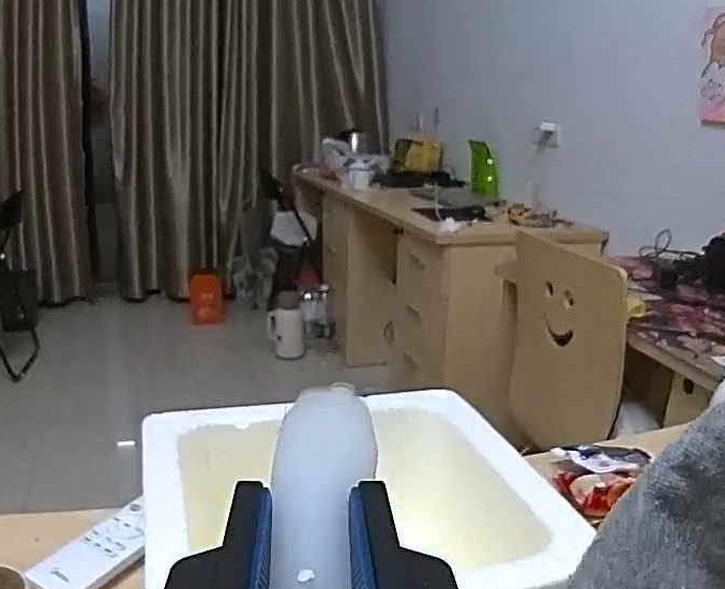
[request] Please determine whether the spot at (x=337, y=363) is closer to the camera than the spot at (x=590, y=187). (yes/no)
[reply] no
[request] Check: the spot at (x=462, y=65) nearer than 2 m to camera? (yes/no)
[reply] no
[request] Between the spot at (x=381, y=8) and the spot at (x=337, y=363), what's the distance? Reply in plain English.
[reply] 2.09 m or so.
